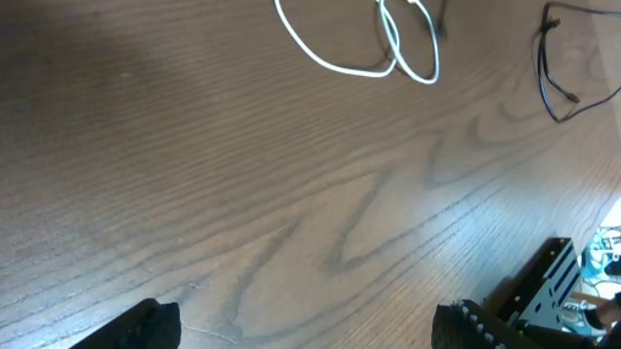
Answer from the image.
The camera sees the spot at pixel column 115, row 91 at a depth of 9 in.
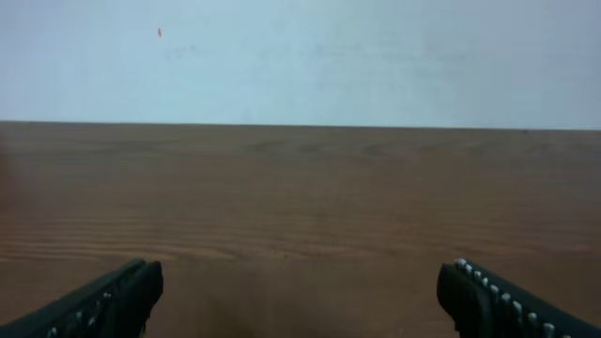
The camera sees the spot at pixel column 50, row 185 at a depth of 16 in.
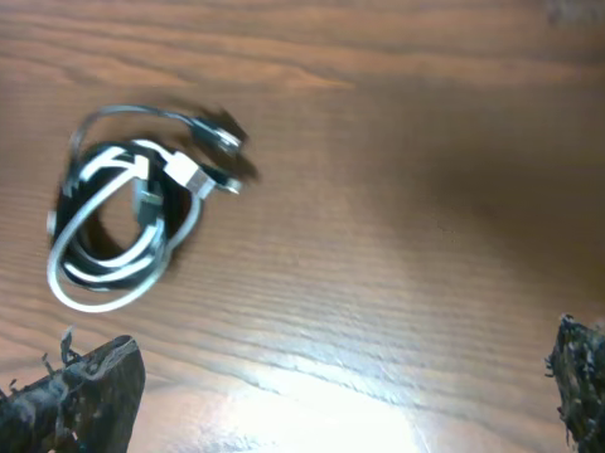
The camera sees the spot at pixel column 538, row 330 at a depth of 7 in.
